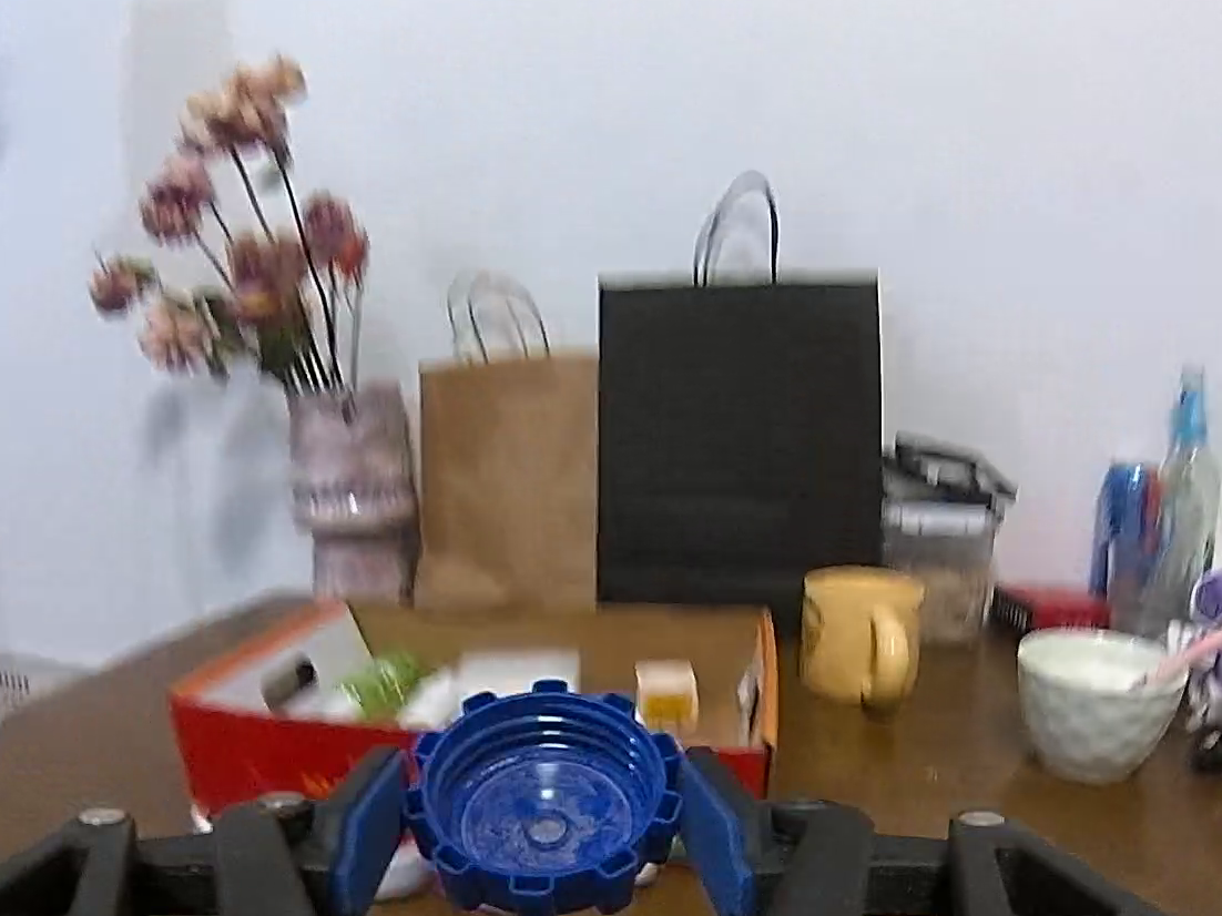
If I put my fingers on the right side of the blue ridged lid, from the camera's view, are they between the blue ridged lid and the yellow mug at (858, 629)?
yes

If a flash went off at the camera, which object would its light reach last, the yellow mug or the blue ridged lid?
the yellow mug

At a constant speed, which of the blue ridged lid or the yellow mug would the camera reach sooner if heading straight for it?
the blue ridged lid

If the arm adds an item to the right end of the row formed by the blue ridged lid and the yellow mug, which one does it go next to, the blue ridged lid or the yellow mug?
the yellow mug

